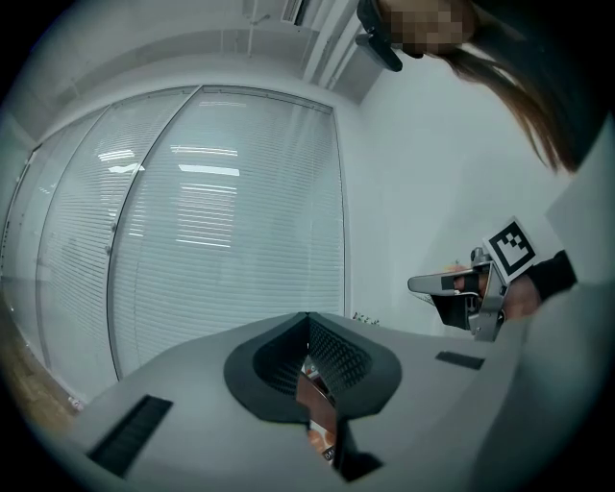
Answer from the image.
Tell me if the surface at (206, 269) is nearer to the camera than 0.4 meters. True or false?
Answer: false
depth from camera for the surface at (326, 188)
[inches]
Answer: 28.3 inches
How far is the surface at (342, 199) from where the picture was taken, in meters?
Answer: 0.734 meters
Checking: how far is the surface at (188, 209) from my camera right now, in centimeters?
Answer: 49.4 centimeters
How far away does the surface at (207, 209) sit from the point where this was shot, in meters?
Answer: 0.519 meters
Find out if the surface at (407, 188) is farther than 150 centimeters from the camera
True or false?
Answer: false
